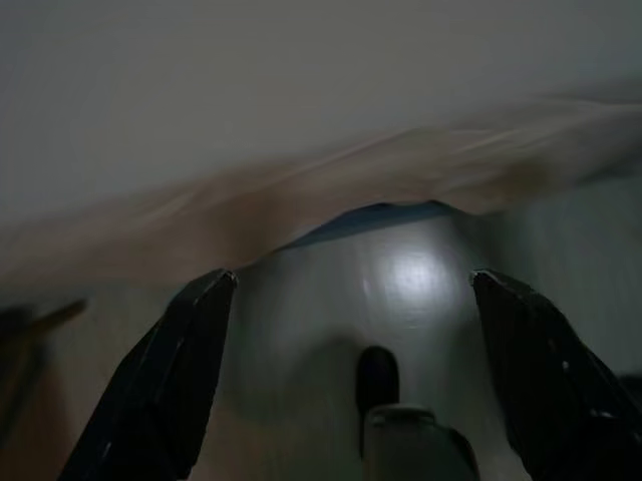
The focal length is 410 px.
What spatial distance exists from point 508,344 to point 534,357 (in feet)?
0.04

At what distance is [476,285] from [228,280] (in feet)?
0.22

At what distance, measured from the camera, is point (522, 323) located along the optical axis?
8.5 centimetres

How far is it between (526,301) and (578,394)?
0.075 feet

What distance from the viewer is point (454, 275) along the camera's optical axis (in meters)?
0.67

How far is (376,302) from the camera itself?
0.69m

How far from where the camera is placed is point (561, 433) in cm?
7.1

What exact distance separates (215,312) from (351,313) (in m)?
0.60

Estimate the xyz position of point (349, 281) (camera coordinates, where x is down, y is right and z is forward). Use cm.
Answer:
(6.8, 4.4, 69.4)

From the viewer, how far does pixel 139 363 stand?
0.07 meters

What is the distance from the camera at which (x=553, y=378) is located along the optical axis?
0.07 meters

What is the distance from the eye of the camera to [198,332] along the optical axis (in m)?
0.08

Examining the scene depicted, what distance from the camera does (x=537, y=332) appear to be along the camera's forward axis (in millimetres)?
80

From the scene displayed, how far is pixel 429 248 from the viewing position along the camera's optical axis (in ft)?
2.25

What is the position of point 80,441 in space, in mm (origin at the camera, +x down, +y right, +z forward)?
(30, -37, 61)

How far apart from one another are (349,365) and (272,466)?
219 mm

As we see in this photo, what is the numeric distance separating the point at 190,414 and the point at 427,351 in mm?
632

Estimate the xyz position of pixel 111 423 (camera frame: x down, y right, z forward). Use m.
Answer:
(0.028, -0.033, 0.063)
